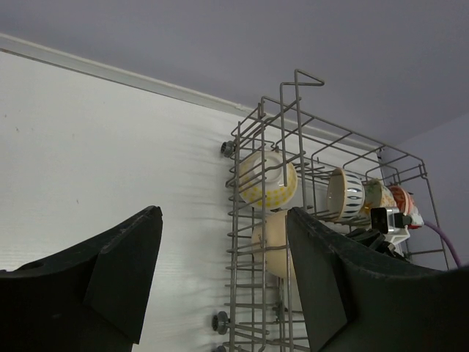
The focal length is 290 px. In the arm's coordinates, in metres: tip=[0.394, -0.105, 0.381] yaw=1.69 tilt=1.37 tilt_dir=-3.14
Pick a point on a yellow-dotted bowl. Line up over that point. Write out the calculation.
Yellow-dotted bowl: at (279, 193)
Where the gripper would land: (117, 282)
Gap right in the picture ≈ 0.239 m
Gap up in the picture ≈ 0.155 m
Picture right, in the arm's axes = (cos(yaw), sin(yaw)) = (cos(1.69), sin(1.69)) = (-0.119, 0.993)
Picture up, in the arm's axes = (-sin(yaw), cos(yaw)) = (-0.993, -0.119)
Move = gap right * picture right + gap up * picture up = 0.239 * (-0.119, 0.993) + 0.155 * (-0.993, -0.119) = (-0.182, 0.219) m
Goal = tip + move = (0.394, -0.105) + (-0.182, 0.219) = (0.212, 0.114) m
Distance to move = sqrt((-0.182)^2 + 0.219^2) = 0.285 m
Lined up to begin with (within 0.02 m)? 0.285 >= 0.02, so no
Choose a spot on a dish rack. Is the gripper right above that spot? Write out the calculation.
Dish rack: at (262, 133)
Where the gripper would land: (117, 282)
Gap right in the picture ≈ 0.166 m
Gap up in the picture ≈ 0.226 m
Picture right, in the arm's axes = (cos(yaw), sin(yaw)) = (cos(1.69), sin(1.69)) = (-0.119, 0.993)
Picture up, in the arm's axes = (-sin(yaw), cos(yaw)) = (-0.993, -0.119)
Move = gap right * picture right + gap up * picture up = 0.166 * (-0.119, 0.993) + 0.226 * (-0.993, -0.119) = (-0.244, 0.138) m
Goal = tip + move = (0.394, -0.105) + (-0.244, 0.138) = (0.150, 0.033) m
Distance to move = sqrt((-0.244)^2 + 0.138^2) = 0.280 m
Lined up (within 0.02 m)? 0.280 >= 0.02, so no
